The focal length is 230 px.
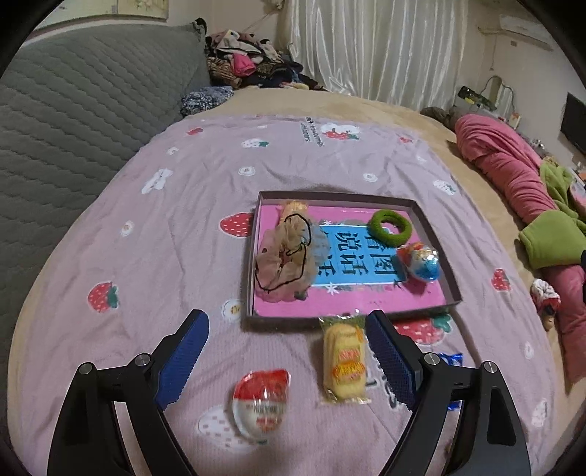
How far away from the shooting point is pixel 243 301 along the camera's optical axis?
283 mm

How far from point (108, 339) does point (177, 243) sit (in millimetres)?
188

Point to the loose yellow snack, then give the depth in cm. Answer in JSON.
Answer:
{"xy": [344, 361], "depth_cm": 20.5}

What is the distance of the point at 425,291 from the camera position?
11.69 inches

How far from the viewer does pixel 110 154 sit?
48.4 cm

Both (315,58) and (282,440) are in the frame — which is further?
(315,58)

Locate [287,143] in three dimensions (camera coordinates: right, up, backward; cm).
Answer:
(-0.5, 28.6, -55.8)

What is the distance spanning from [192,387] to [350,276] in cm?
25.1

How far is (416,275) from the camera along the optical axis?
0.288 metres

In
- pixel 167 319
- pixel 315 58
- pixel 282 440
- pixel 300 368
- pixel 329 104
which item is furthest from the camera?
pixel 315 58

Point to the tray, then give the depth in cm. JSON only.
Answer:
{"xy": [366, 298], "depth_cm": 29.0}

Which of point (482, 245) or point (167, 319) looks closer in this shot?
point (167, 319)

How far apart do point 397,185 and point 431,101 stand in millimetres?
2783

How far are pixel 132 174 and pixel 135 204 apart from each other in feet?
0.469

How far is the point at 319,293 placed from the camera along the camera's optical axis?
0.296m

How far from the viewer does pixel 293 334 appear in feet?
0.853

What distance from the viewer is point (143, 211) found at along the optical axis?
1.226ft

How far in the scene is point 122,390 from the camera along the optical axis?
0.051 metres

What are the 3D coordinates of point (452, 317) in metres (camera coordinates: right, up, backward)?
(0.250, -0.102, -0.272)
